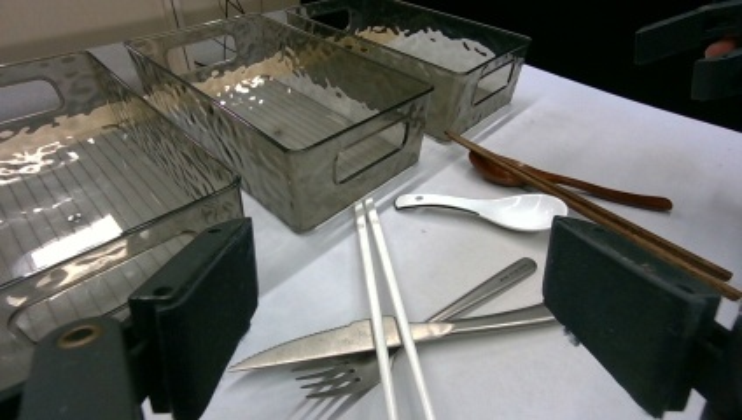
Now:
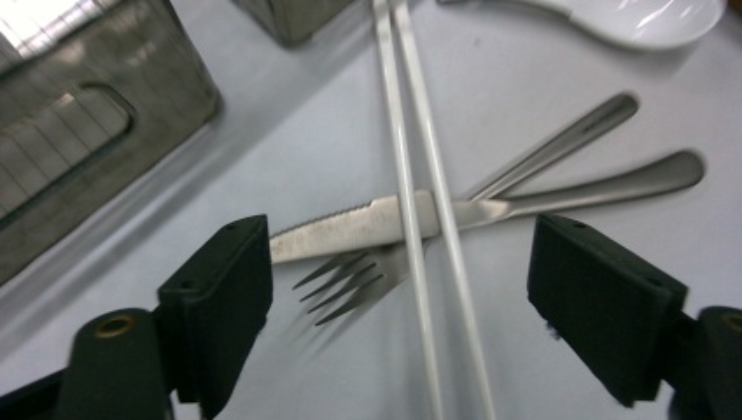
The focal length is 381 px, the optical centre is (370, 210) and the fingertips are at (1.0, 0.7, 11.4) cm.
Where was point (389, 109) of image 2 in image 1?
[364, 266]
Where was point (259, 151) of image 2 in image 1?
[274, 293]
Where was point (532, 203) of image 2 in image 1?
[471, 325]
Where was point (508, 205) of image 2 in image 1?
[453, 325]
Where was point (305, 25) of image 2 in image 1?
[311, 220]
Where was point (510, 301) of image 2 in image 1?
[461, 402]
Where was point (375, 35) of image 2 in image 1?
[355, 226]
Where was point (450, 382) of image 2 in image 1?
out of view
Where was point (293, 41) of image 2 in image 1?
[302, 229]
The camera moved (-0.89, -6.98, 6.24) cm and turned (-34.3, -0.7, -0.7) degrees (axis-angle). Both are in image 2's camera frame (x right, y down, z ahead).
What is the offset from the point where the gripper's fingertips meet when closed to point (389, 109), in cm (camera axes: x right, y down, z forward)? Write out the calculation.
In image 1: (364, 266)
Lens distortion: small
Corrected for the turn = (364, 266) rotated by (34.3, 0.7, 0.7) degrees = (369, 25)
Disparity in y = 25 − 109 = -84 px
Pixels from centre = 25 − 210 = -185 px
Depth = (focal length × move down − pixels from centre × move ahead) ÷ disparity = (381 × (-6.98) − (-185) × 6.24) ÷ (-84) = (-2659.38 − (-1154.4)) ÷ (-84) = -1504.98 ÷ (-84) = 17.9 cm
Right of the camera = (x − centre x) × depth ÷ focal length = (389 − 370) × 17.9 ÷ 381 = 0.9 cm
Down from the camera = (y − centre y) × depth ÷ focal length = (109 − 210) × 17.9 ÷ 381 = -4.7 cm
Offset = (right, down, depth) − fingertips = (0.9, -4.7, 17.9) − (1.0, 0.7, 11.4) = (-0.1, -5.4, 6.5) cm
Between the fingers? no
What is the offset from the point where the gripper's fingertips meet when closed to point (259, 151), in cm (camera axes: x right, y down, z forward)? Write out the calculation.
In image 1: (274, 293)
Lens distortion: small
Corrected for the turn = (274, 293) rotated by (34.3, 0.7, 0.7) degrees = (274, 55)
Disparity in y = 55 − 151 = -96 px
Pixels from centre = 55 − 210 = -155 px
Depth = (focal length × move down − pixels from centre × move ahead) ÷ disparity = (381 × (-6.98) − (-155) × 6.24) ÷ (-96) = (-2659.38 − (-967.2)) ÷ (-96) = -1692.18 ÷ (-96) = 17.6 cm
Right of the camera = (x − centre x) × depth ÷ focal length = (259 − 370) × 17.6 ÷ 381 = -5.1 cm
Down from the camera = (y − centre y) × depth ÷ focal length = (151 − 210) × 17.6 ÷ 381 = -2.7 cm
Offset = (right, down, depth) − fingertips = (-5.1, -2.7, 17.6) − (1.0, 0.7, 11.4) = (-6.1, -3.4, 6.2) cm
Between the fingers? no
